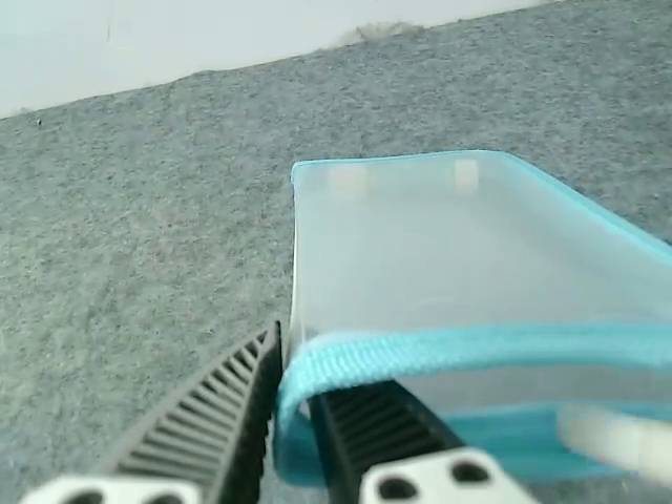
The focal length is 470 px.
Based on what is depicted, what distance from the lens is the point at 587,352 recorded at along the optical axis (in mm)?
107

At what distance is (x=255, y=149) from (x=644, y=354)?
0.287m

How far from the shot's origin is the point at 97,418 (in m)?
0.223

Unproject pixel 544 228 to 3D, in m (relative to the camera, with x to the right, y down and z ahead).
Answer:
(0.102, -0.012, 0.232)

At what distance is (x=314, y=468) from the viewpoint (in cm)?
11.6

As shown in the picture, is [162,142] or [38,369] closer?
[38,369]

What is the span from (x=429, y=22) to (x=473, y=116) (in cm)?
14.1

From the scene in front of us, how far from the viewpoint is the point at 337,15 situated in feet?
1.343

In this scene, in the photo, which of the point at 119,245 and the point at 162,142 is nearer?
the point at 119,245

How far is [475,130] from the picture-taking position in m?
0.318

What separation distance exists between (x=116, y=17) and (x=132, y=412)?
335 millimetres

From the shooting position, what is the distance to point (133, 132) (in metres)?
0.390

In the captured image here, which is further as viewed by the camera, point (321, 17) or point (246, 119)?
point (321, 17)

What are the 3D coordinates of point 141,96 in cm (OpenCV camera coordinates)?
(-17.5, -14.2, 42.9)

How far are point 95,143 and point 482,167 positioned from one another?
30.8 centimetres

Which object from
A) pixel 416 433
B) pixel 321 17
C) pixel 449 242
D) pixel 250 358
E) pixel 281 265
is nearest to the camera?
pixel 416 433

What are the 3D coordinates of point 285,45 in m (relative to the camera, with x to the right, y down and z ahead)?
(-0.044, -0.185, 0.423)

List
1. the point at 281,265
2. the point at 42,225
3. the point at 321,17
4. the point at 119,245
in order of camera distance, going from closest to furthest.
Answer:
the point at 281,265
the point at 119,245
the point at 42,225
the point at 321,17

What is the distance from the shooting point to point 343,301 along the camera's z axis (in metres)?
0.207

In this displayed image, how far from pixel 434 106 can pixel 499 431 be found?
26.6cm

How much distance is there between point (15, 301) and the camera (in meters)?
0.285

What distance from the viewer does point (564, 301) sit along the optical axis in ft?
0.647
